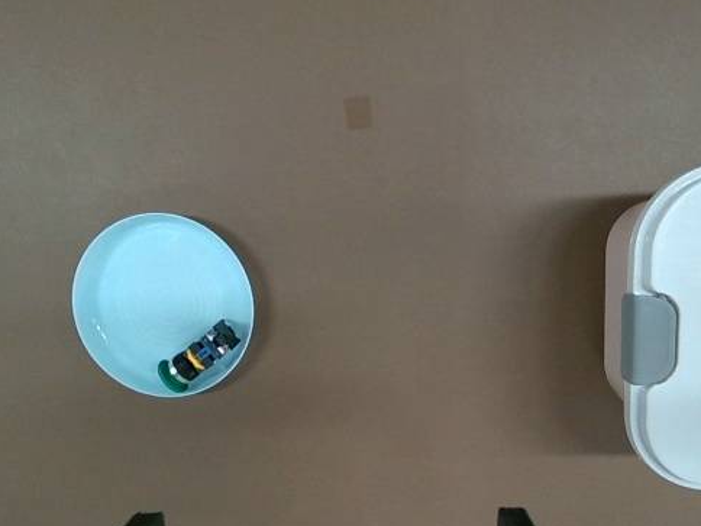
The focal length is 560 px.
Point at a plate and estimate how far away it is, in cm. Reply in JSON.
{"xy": [155, 280], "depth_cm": 56.5}
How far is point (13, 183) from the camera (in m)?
0.560
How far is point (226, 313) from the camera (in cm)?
56.4
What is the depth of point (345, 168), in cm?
53.3
